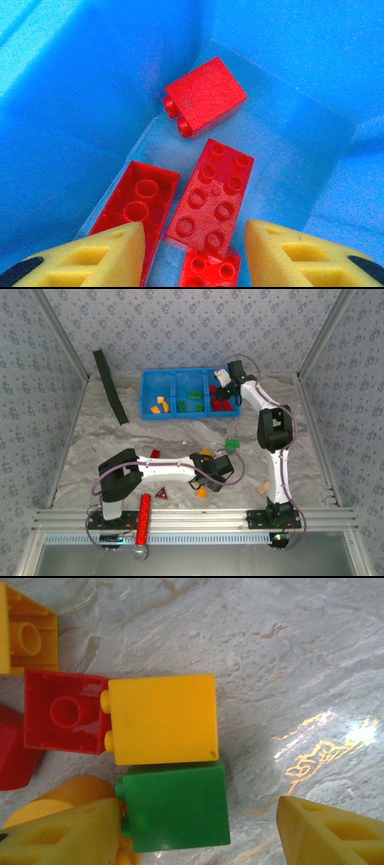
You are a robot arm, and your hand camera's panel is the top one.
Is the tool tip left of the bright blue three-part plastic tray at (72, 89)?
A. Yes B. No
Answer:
B
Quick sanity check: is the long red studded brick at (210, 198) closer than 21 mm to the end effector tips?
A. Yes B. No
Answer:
B
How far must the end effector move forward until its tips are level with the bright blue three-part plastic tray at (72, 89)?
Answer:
0.008 m.
